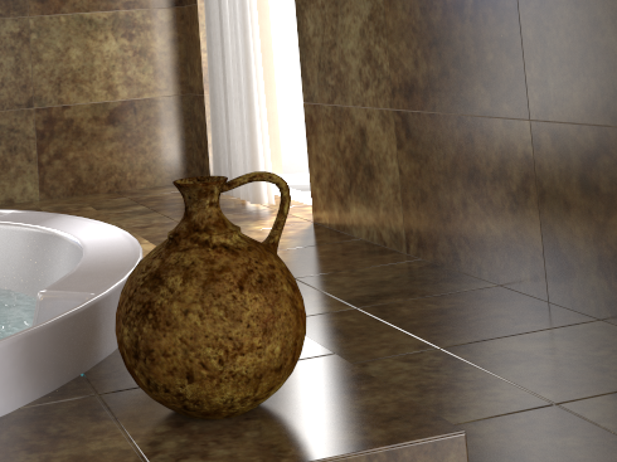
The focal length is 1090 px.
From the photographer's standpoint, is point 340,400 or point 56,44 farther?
point 56,44

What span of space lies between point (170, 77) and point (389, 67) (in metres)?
1.79

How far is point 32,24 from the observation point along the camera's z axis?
163 inches

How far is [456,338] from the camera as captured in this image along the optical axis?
210cm

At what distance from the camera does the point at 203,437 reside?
4.28ft

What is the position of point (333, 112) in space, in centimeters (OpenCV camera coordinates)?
(7, -33, 313)

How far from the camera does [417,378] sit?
1887 millimetres

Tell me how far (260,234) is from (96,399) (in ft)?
5.91

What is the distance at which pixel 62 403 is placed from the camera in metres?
1.44

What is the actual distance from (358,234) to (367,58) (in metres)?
0.50

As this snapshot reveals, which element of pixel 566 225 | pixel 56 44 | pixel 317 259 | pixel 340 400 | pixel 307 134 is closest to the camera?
pixel 340 400

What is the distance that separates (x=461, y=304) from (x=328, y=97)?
0.99 m

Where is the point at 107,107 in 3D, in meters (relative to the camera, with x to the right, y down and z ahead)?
(-0.79, -0.47, 4.30)

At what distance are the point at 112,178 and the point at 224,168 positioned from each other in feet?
2.13

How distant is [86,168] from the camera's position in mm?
4298

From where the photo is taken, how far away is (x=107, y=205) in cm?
400

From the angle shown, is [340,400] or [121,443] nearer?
[121,443]

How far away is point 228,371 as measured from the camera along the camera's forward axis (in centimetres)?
128

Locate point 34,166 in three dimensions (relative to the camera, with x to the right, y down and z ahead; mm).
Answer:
(-1054, -231, 4219)

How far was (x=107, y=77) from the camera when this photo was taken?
14.0 feet

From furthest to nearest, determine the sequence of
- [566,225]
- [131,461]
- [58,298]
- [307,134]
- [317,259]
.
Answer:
[307,134] → [317,259] → [566,225] → [58,298] → [131,461]

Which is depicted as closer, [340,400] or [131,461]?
[131,461]

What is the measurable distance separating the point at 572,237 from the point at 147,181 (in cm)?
249
